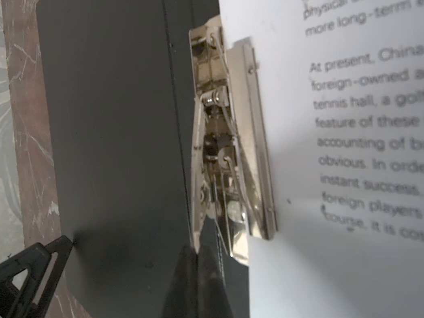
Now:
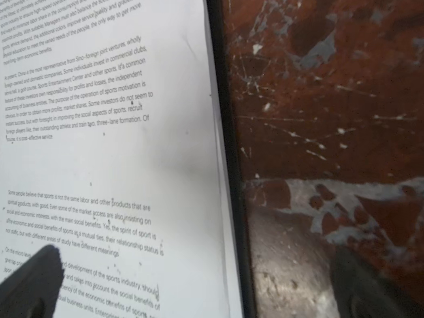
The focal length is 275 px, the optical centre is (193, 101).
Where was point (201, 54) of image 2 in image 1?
out of view
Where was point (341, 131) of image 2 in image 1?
out of view
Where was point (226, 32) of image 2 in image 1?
out of view
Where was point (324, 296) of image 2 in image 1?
out of view
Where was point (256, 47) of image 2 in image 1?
out of view
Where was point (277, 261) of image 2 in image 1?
out of view
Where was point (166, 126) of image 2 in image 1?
out of view
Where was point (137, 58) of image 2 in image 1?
out of view
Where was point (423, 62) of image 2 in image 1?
out of view
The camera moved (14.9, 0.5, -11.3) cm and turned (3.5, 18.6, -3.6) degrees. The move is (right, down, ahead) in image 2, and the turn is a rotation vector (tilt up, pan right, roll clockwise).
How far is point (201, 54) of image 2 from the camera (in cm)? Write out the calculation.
In image 1: out of view, so can't triangulate
Depth ≈ 13.1 cm
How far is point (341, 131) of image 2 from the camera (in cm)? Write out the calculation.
In image 1: out of view, so can't triangulate
Depth ≈ 10.5 cm
